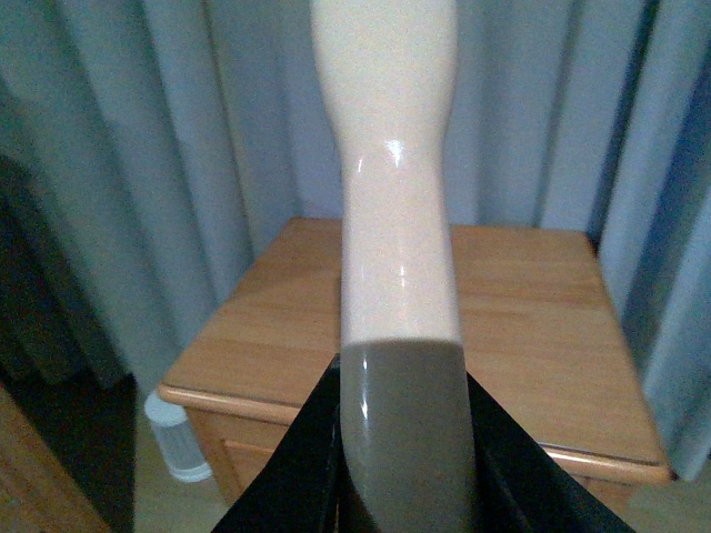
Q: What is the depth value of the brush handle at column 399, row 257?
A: 8.3 cm
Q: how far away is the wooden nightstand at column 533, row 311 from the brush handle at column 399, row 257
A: 49.8 cm
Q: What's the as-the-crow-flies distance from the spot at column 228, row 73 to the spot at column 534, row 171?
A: 46.7 cm
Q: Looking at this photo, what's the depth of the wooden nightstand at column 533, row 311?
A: 53.2 cm
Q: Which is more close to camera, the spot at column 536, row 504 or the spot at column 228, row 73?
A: the spot at column 536, row 504
